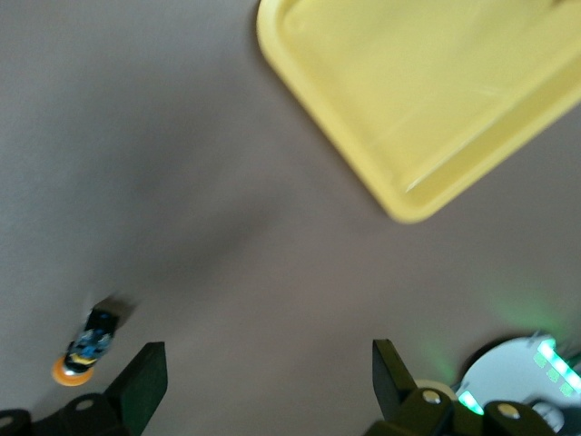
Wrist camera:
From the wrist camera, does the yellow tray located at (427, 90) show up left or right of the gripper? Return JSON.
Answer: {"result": "right"}
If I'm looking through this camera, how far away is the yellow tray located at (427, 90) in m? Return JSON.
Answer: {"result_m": 0.336}
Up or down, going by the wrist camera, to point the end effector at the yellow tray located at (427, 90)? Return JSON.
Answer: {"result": "up"}
